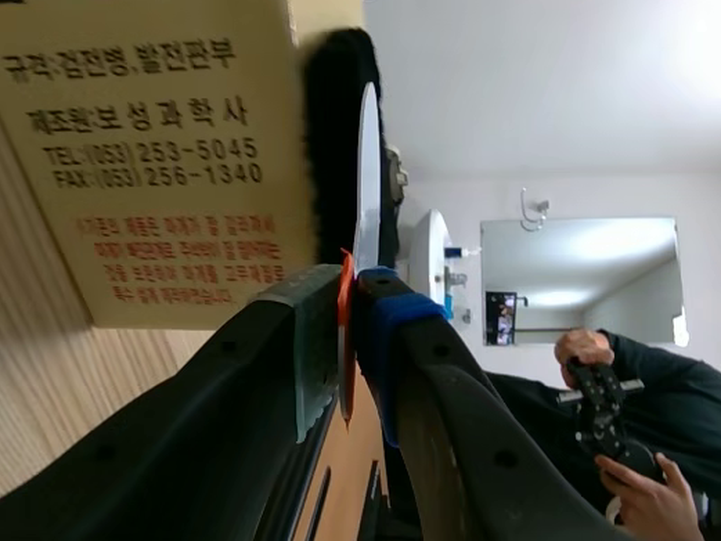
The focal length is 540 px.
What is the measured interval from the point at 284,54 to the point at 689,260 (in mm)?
2536

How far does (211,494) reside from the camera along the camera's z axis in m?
0.08

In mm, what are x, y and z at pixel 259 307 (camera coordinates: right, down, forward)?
(-18, 7, 98)

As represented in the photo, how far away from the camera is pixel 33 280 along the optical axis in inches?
7.65

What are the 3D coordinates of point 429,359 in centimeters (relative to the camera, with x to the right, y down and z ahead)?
(1.1, 1.4, 8.7)

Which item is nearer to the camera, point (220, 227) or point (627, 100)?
point (220, 227)

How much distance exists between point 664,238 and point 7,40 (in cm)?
264.3

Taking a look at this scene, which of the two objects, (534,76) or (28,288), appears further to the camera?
(534,76)

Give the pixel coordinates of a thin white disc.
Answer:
(367, 172)

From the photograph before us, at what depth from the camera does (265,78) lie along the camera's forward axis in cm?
15.3

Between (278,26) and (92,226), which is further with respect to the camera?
(92,226)

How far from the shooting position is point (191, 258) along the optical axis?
0.627 feet

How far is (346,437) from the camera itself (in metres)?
0.63

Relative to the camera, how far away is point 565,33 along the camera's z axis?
1.52 m

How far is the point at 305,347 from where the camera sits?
0.10 meters

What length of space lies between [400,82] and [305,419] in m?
1.86

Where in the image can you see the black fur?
(332, 151)

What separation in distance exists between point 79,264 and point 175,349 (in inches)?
3.35

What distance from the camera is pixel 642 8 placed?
4.545 ft
